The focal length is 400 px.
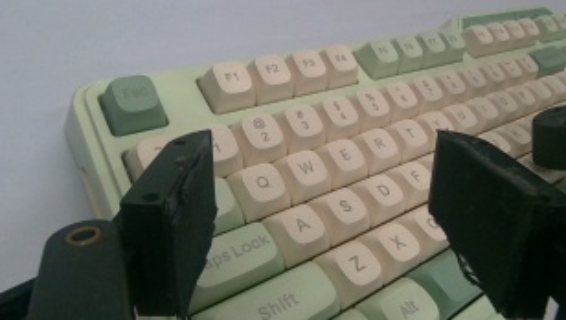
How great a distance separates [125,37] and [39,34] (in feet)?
0.13

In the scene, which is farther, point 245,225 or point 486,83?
point 486,83

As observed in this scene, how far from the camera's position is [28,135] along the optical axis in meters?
0.16

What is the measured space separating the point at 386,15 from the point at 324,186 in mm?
217

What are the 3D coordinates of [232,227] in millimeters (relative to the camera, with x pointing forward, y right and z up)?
(126, -16, -21)

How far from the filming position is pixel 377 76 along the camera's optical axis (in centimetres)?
19.6

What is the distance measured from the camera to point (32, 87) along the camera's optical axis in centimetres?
17.7

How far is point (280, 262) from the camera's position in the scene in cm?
12.1

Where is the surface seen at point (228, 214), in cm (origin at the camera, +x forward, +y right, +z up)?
(12.5, -1.7, -1.7)

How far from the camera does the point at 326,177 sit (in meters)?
0.14

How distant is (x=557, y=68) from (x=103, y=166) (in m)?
0.27

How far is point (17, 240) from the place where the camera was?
0.14m

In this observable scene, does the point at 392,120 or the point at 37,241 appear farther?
the point at 392,120

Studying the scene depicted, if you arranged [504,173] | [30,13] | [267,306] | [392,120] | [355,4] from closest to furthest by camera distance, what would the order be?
[504,173]
[267,306]
[392,120]
[30,13]
[355,4]

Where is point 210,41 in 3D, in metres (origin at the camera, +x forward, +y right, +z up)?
(0.232, -0.042, 0.069)

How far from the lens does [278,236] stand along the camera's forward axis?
0.411 ft

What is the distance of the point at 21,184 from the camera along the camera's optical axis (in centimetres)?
14.7

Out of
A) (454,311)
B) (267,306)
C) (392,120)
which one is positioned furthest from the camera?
(392,120)

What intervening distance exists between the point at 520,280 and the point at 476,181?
18 mm

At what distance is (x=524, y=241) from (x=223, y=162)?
0.306 ft

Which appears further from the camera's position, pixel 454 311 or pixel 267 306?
pixel 454 311

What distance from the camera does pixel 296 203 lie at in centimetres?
13.9

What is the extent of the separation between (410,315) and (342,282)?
0.90 inches
